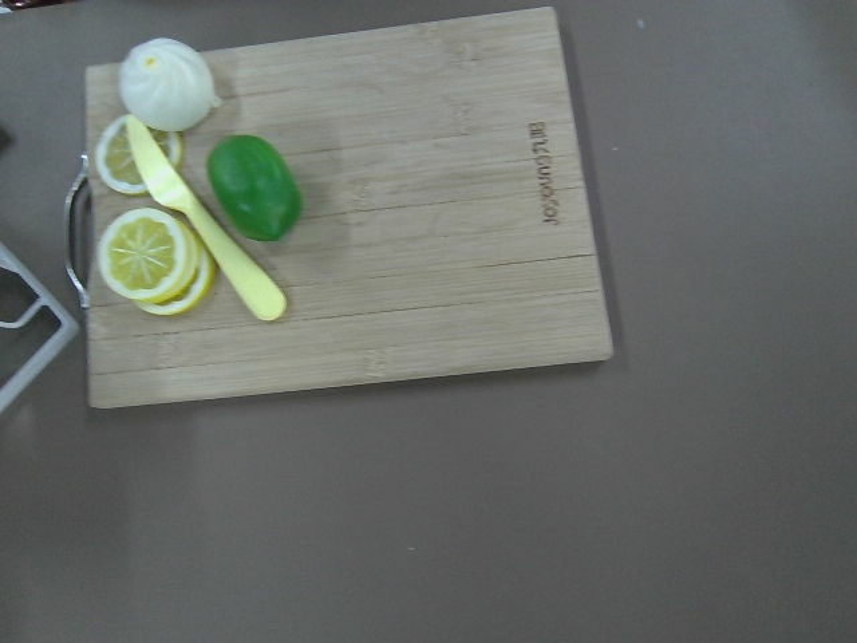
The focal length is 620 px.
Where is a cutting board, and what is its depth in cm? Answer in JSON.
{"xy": [438, 257], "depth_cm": 38.5}
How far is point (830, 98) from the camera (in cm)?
40.3
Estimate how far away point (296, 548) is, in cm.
37.3
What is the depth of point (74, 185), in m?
0.414
